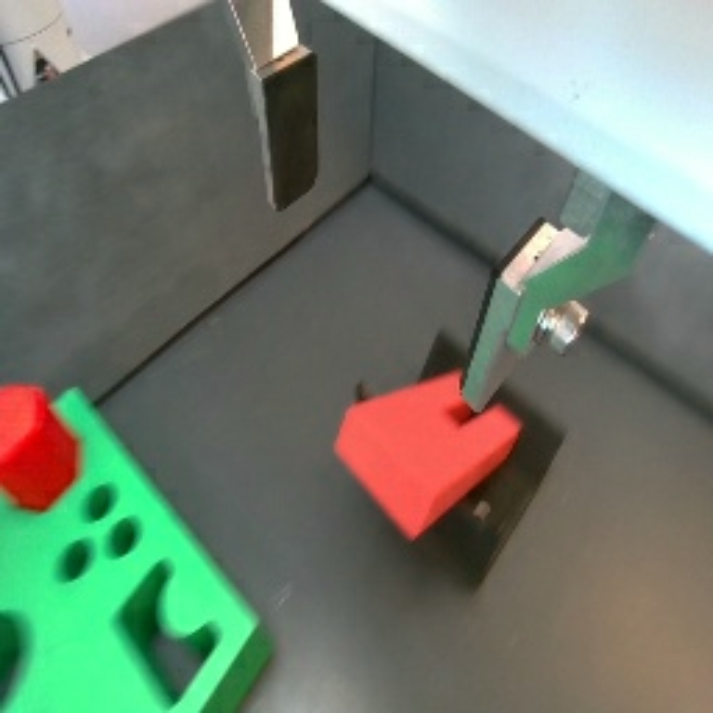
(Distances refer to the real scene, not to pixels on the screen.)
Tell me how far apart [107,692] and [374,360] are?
0.914 feet

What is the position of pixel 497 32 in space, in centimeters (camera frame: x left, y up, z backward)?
(-2.4, 4.0, -7.1)

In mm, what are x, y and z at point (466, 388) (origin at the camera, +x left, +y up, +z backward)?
(-37, -7, -135)

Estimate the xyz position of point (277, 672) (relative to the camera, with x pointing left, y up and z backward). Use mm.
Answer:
(49, -161, -297)

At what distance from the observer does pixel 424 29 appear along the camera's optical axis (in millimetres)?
81

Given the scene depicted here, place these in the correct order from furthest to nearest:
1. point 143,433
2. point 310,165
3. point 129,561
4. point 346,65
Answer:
point 346,65 > point 143,433 > point 129,561 > point 310,165

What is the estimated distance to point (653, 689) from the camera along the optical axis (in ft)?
0.91

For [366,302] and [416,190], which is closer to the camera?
[366,302]

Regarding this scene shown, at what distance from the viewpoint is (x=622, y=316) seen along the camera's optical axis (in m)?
0.40

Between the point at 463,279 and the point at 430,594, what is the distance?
0.831 ft

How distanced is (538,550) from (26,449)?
36.1 cm

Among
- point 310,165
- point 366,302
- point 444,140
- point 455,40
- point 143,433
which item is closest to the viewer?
point 455,40

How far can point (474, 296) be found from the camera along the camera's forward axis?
17.86 inches

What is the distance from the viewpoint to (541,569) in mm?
317

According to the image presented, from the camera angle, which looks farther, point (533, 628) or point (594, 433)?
point (594, 433)

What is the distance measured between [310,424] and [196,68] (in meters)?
0.31

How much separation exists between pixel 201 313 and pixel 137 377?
79 mm

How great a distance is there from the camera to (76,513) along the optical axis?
30.8cm

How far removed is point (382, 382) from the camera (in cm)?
40.8

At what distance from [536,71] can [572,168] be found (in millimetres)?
419

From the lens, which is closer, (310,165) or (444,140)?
(310,165)

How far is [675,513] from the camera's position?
1.083ft

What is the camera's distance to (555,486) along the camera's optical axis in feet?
1.14
